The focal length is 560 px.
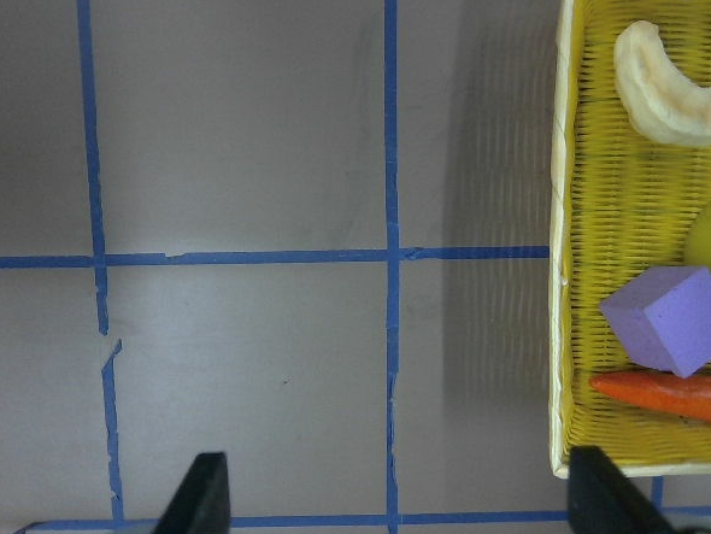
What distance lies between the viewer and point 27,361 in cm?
47.9

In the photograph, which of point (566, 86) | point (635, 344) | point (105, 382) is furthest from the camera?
point (105, 382)

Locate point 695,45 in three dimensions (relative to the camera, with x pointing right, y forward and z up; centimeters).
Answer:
(26.8, 43.9, 17.5)

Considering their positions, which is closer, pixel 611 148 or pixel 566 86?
pixel 566 86

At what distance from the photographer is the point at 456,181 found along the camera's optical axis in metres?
0.459

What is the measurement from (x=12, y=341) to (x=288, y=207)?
26.4cm

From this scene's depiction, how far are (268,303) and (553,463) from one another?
254mm

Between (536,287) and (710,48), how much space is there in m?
0.231

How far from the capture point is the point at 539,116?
1.484 feet

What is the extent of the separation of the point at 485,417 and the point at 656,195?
0.765ft

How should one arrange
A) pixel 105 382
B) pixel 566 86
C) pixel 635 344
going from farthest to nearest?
1. pixel 105 382
2. pixel 635 344
3. pixel 566 86

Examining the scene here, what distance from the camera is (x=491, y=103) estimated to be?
1.477ft

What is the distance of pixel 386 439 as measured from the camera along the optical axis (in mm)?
491

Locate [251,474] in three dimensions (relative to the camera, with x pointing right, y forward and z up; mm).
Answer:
(-92, 495, -183)

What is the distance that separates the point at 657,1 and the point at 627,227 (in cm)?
17.5

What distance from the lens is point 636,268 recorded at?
462 millimetres

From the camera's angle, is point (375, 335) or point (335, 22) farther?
point (375, 335)

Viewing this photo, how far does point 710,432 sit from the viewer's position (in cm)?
45.7

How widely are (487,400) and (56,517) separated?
398 millimetres

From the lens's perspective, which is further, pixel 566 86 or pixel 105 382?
pixel 105 382

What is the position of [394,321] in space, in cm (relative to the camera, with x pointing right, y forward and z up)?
(3.3, 47.6, -4.6)

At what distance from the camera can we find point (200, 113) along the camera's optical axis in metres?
0.449

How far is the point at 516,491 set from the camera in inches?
19.64
